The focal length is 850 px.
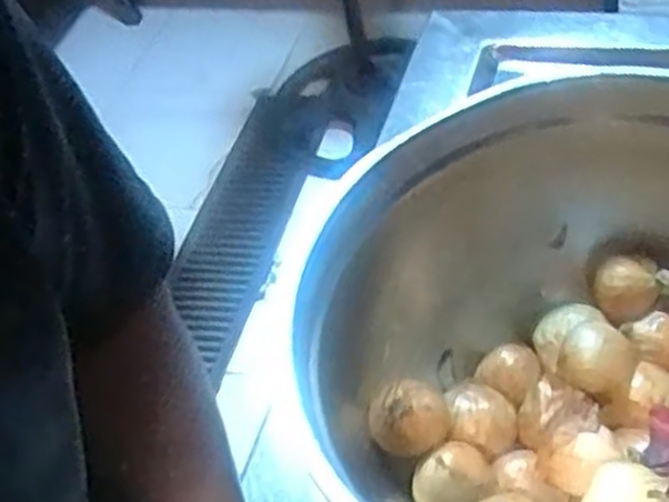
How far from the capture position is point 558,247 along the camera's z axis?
55.1 centimetres

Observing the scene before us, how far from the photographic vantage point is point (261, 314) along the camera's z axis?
1.768 metres

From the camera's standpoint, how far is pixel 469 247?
1.847ft

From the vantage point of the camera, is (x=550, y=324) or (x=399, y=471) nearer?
(x=399, y=471)

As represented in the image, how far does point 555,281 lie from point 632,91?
140mm

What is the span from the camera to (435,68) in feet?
2.438

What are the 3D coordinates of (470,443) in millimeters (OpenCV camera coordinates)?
(74, 105, 462)

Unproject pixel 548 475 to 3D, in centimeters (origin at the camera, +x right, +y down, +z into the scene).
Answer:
(11.2, 11.9, 43.9)

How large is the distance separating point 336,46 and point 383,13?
0.136 m

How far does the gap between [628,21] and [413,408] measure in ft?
1.523

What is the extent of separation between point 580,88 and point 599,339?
15.0 centimetres

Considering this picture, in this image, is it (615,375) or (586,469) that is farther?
(615,375)

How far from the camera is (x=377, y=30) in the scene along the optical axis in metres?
1.966

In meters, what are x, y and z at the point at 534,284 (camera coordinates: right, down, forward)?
(0.132, 0.023, 0.556)

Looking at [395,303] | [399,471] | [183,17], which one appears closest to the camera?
[399,471]

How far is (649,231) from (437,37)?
31.6 centimetres

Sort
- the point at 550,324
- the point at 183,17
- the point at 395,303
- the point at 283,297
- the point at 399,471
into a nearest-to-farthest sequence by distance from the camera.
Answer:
the point at 399,471, the point at 550,324, the point at 395,303, the point at 283,297, the point at 183,17

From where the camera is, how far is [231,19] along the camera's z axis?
7.076ft

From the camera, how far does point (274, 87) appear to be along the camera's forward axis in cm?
209.0

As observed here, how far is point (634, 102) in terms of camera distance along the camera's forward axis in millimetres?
479

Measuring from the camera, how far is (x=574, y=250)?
54.7 centimetres

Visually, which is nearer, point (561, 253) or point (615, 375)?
point (615, 375)

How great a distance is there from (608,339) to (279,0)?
1.762 metres
